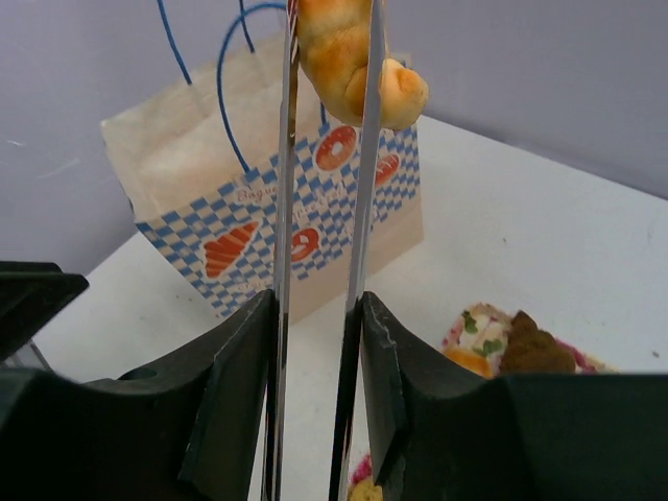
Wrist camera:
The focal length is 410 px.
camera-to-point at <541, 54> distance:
52.3 cm
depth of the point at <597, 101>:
51.9 cm
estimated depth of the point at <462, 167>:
64.1 cm
